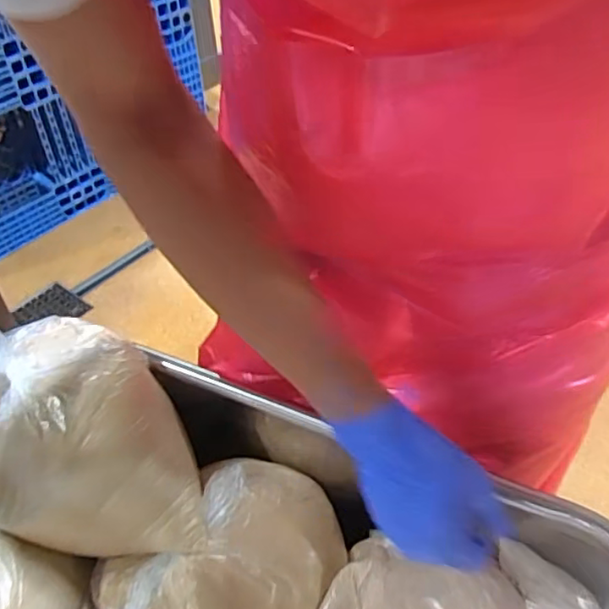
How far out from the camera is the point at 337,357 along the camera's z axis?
0.403 metres

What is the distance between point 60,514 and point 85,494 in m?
0.029

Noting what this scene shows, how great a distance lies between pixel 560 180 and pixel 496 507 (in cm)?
23.8

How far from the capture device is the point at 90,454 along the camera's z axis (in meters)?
0.574

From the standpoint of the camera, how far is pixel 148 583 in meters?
0.553

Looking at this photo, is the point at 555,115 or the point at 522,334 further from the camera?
the point at 522,334

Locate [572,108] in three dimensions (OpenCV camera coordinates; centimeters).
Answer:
(13.3, -9.8, 31.6)

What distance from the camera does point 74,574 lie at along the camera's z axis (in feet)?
1.973

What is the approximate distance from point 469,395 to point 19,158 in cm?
213.3

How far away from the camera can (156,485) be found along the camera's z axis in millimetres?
588

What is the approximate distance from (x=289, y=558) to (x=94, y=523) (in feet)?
0.624

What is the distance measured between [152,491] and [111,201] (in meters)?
2.012

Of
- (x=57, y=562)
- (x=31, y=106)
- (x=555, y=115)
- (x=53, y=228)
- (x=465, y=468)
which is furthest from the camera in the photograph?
(x=53, y=228)

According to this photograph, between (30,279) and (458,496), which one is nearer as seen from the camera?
(458,496)

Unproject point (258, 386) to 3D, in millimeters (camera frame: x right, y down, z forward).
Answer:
(-51, 89, 661)

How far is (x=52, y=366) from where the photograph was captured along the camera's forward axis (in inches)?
24.75

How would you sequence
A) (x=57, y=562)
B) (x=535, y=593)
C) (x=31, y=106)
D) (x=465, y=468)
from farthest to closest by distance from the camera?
(x=31, y=106) > (x=57, y=562) > (x=535, y=593) > (x=465, y=468)

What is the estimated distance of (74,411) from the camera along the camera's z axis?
0.579m

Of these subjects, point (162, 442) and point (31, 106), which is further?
point (31, 106)

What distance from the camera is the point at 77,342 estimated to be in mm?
648

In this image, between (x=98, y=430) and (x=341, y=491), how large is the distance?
27.1 cm

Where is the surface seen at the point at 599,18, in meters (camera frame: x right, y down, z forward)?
(0.129, -0.126, 0.280)

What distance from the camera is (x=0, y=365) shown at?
61.8cm
